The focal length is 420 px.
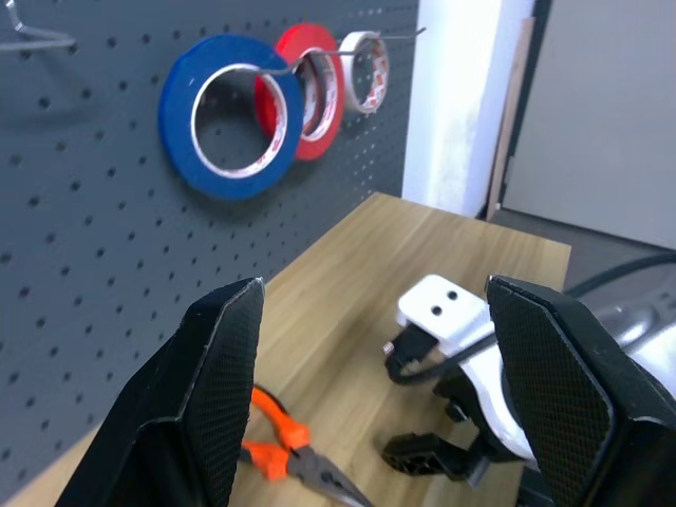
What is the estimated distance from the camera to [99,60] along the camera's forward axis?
0.249 meters

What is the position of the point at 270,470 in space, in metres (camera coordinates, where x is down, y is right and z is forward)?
(0.148, -0.047, 0.285)

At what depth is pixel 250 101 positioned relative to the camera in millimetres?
345

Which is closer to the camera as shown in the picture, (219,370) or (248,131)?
(219,370)

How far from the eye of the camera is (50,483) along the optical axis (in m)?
0.281

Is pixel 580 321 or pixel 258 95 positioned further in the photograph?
pixel 258 95

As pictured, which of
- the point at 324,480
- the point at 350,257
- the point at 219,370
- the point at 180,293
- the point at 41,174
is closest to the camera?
the point at 219,370

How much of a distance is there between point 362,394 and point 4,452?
0.851 feet

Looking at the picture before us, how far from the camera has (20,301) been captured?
26.1cm

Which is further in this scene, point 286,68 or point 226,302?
point 286,68

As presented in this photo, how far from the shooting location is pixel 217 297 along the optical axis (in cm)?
8.7

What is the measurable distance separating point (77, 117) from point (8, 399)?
19.6cm

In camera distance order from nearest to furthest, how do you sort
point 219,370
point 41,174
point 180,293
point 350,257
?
point 219,370 → point 41,174 → point 180,293 → point 350,257

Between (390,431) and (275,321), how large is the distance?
0.501ft

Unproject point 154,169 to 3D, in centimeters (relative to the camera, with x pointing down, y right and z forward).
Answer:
(-6.4, -13.6, 30.5)

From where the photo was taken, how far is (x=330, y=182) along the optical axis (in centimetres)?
56.2

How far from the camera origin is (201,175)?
30.1 cm

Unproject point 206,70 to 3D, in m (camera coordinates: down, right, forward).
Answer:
(-0.125, -0.089, 0.277)

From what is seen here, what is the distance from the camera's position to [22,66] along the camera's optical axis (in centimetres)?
21.9

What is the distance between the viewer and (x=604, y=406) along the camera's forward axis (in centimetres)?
6.0

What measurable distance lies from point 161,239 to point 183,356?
292 millimetres

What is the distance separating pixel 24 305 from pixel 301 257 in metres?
0.279

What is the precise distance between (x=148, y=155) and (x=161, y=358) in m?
0.266
